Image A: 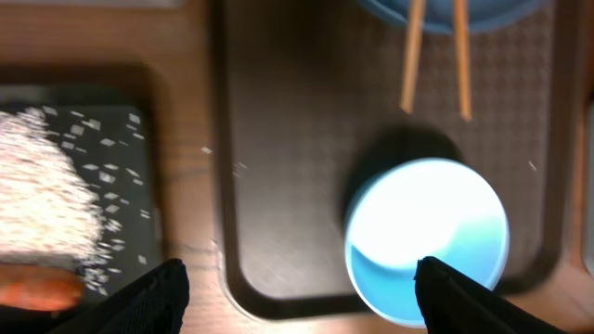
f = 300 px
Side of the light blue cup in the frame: right.
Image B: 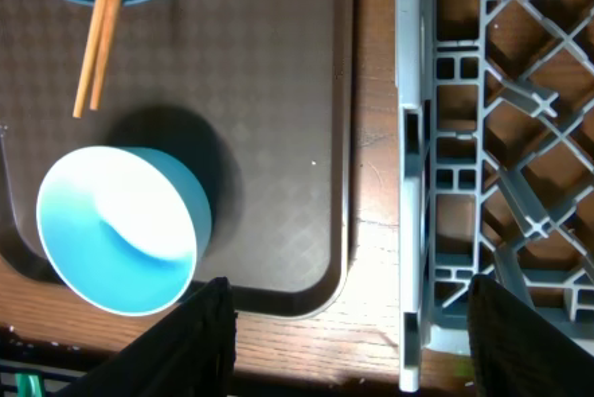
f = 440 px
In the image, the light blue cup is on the left.
